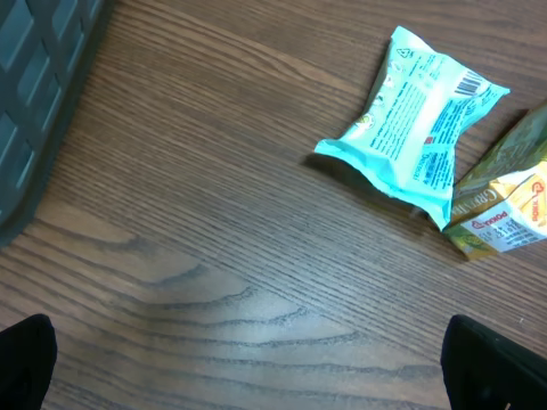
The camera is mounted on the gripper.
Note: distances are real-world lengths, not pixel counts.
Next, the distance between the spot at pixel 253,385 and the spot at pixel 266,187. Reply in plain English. Looks like 4.4 inches.
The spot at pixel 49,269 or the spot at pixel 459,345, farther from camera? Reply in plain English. The spot at pixel 49,269 is farther.
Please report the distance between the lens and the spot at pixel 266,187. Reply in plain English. It's about 9.0 inches away.
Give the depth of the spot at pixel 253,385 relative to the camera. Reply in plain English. 7.5 inches or so.
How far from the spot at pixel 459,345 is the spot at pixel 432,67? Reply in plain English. Roughly 8.5 inches.
